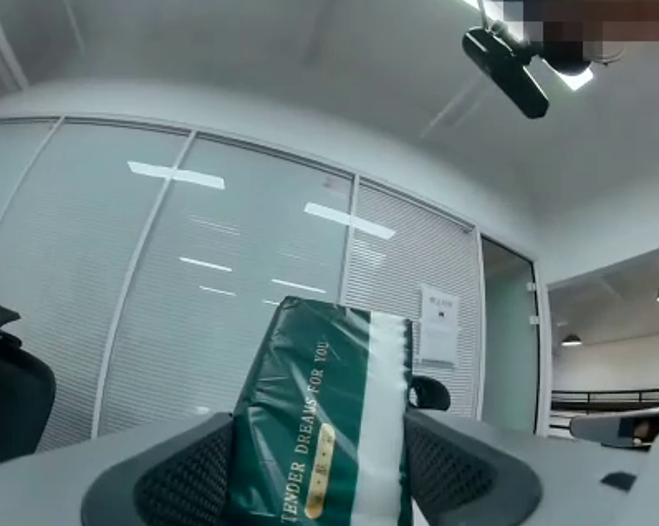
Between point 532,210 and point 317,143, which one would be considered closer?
point 317,143

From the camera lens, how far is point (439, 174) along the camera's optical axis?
1.998 metres

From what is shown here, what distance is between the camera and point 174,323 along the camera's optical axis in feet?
3.353

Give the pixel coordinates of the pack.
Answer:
[320, 518]

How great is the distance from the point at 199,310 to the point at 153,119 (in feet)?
4.317

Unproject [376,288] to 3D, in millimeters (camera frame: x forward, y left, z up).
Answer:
(1426, -273, -145)

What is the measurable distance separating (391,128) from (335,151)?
0.655 m

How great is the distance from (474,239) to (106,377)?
252.3cm

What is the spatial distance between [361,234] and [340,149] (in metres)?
0.673

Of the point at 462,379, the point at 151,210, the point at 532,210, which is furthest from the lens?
the point at 532,210

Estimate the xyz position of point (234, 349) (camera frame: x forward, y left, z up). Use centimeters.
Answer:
(107.1, 44.7, -40.2)

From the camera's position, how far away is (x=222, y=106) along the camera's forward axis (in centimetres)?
155.5

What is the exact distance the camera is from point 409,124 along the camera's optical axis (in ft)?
6.808

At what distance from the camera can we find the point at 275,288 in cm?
123.8

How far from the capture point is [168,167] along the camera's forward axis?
1.274 meters

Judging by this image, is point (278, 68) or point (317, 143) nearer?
point (317, 143)

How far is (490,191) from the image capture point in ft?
7.210

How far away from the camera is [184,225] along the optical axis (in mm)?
1195
